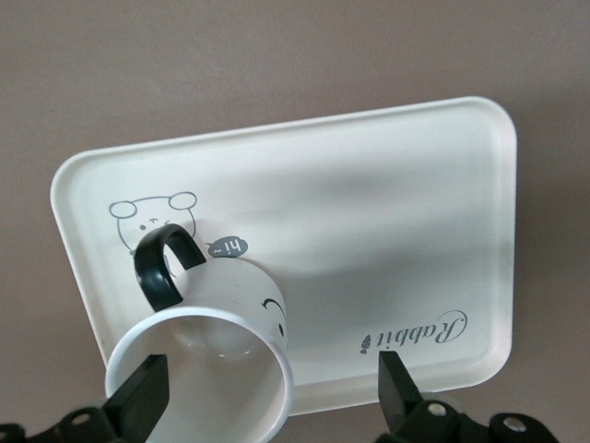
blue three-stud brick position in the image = not in frame
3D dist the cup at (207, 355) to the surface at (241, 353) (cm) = 2.5
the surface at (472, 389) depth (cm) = 29.8
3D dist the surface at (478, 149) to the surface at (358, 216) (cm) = 9.5
